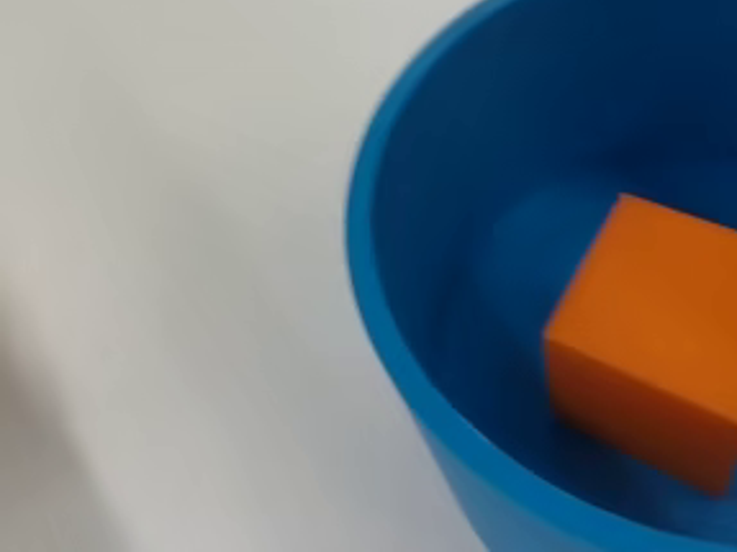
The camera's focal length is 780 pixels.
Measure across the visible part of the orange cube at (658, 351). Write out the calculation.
Physical size ≈ 7.1 cm
Endpoints: (620, 448), (710, 222)
Size in pixels = sqrt((710 - 620)^2 + (448 - 222)^2) = 243 px
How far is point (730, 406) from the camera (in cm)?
18.6
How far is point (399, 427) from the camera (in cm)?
26.5
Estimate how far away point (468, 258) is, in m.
0.26
